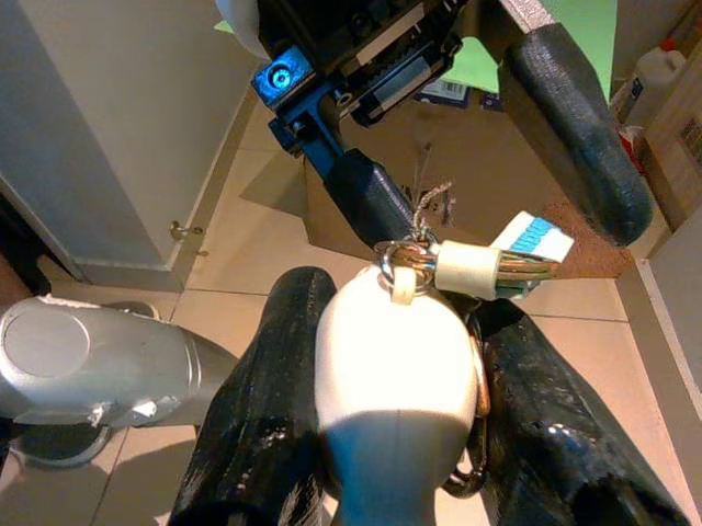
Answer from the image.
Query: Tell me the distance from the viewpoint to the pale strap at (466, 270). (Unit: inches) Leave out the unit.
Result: 2.7
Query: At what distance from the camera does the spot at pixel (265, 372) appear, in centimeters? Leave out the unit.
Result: 6.4
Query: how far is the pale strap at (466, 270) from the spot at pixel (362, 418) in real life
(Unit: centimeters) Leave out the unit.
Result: 2.7
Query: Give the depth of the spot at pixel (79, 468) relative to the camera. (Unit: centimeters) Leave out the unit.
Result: 85.8
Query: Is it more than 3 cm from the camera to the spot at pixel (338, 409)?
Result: yes
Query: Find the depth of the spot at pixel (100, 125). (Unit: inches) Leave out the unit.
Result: 30.0
